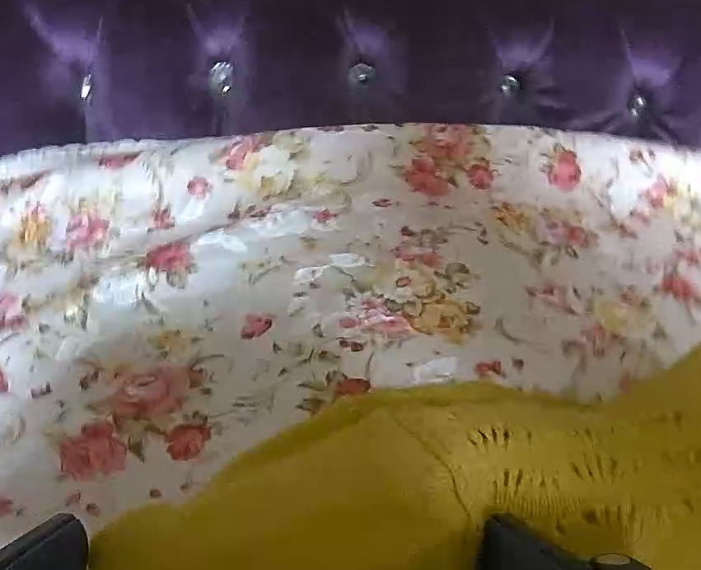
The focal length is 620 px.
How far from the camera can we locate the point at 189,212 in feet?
0.952

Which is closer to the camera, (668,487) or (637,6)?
(668,487)

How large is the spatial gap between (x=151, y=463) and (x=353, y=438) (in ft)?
0.212

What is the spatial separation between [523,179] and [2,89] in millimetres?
317

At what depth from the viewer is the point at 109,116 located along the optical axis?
359 millimetres

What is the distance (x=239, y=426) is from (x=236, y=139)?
0.177 m

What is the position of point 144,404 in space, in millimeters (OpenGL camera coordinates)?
(-67, -38, -189)

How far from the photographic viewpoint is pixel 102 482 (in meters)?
0.163

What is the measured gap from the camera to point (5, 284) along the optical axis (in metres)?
0.238

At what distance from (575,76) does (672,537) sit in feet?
1.034

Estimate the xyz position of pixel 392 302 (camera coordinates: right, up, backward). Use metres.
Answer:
(0.016, -0.007, -0.233)

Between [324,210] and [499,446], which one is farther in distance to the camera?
[324,210]

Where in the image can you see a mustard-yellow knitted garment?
(372, 558)

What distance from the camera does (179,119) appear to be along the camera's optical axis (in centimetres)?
36.9

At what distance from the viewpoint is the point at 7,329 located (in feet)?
0.698

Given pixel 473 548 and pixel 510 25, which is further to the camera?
pixel 510 25

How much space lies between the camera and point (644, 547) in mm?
122

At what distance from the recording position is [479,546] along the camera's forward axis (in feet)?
0.407

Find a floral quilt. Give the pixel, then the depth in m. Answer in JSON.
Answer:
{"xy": [207, 292], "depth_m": 0.234}
